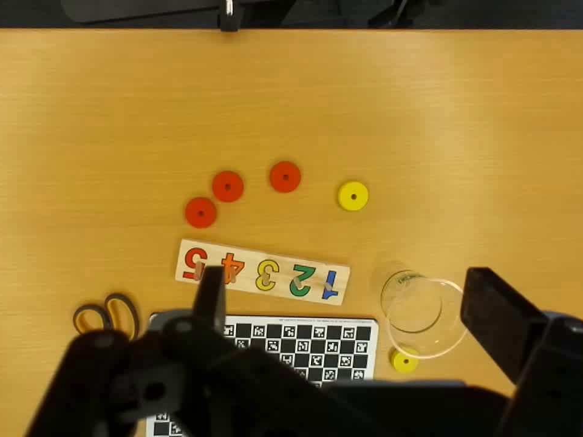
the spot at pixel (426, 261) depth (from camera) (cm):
59.7
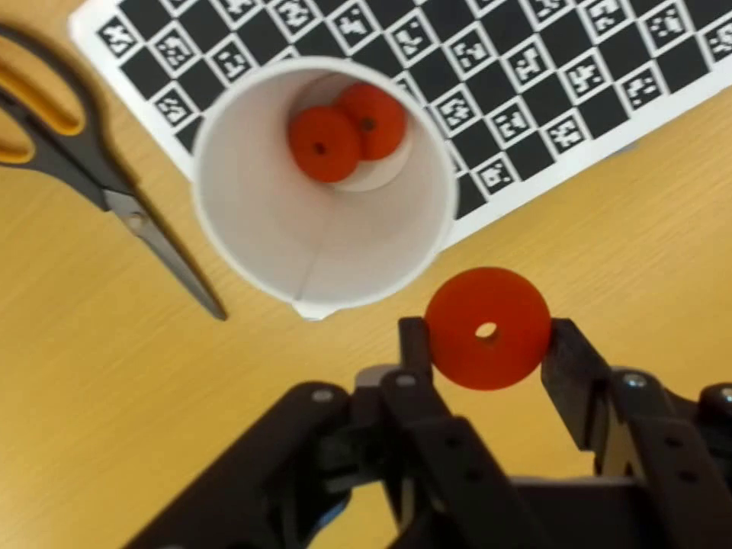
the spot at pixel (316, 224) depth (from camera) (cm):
26.0
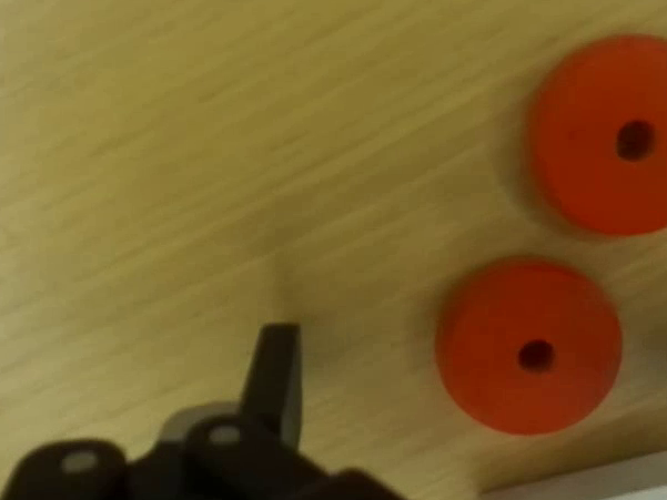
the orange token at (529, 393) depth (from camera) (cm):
16.1
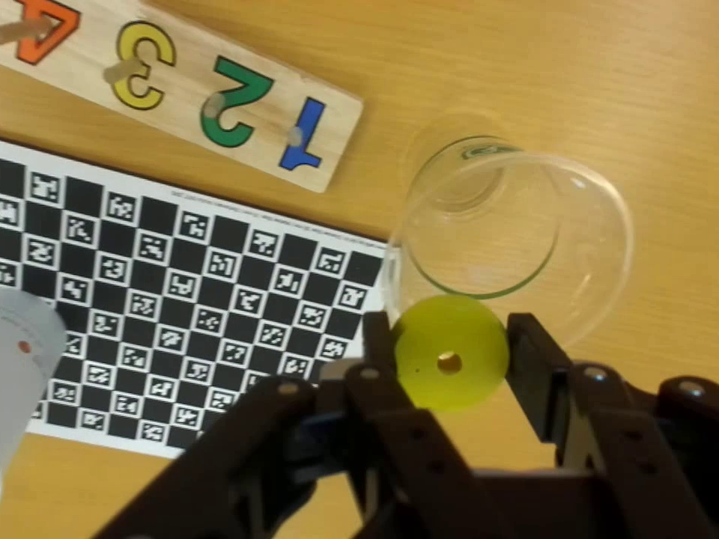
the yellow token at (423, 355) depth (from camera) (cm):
16.3
